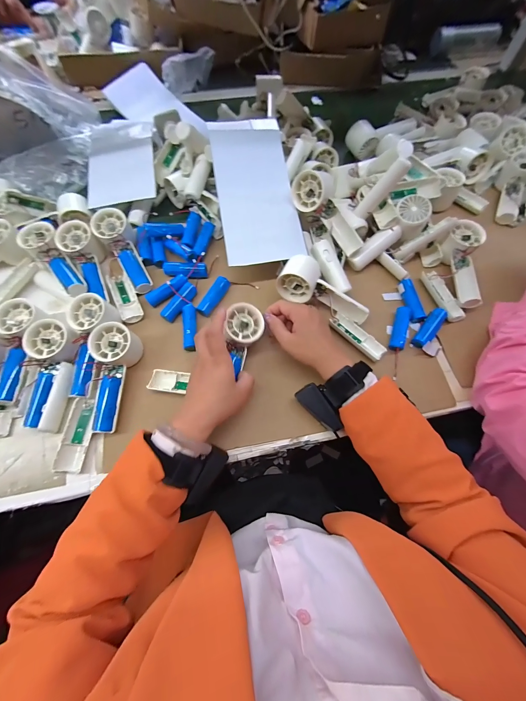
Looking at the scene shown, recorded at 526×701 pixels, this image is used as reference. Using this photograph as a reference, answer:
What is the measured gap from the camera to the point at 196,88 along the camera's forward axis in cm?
71.0

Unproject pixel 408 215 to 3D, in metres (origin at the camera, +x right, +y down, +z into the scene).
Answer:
(0.237, -0.220, 0.448)

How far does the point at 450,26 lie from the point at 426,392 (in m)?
1.044

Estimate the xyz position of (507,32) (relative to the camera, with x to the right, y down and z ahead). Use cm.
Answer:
(72.3, -94.2, 81.8)

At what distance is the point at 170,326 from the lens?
1.454ft

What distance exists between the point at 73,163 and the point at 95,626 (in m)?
0.746

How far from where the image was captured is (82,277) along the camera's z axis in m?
0.443

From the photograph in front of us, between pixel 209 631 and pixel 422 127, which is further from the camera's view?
pixel 422 127

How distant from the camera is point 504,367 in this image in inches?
14.04

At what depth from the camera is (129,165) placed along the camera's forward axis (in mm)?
544

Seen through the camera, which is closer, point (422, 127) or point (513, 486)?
point (513, 486)

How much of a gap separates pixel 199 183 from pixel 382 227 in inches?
13.10

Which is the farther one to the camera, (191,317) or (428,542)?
(191,317)

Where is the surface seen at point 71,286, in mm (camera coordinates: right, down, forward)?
(-300, -102, 427)

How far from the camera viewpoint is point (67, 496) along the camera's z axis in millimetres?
360

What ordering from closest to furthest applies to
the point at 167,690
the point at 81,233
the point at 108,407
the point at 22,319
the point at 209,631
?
the point at 167,690, the point at 209,631, the point at 108,407, the point at 22,319, the point at 81,233

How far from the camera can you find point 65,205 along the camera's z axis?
0.491m

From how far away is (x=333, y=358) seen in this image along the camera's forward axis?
0.363 m

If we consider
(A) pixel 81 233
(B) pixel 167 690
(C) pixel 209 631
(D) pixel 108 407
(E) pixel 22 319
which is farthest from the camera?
(A) pixel 81 233

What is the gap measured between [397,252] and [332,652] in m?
0.524

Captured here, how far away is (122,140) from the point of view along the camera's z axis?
1.830 ft

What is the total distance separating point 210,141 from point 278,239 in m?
0.213

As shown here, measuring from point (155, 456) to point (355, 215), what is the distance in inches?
18.51
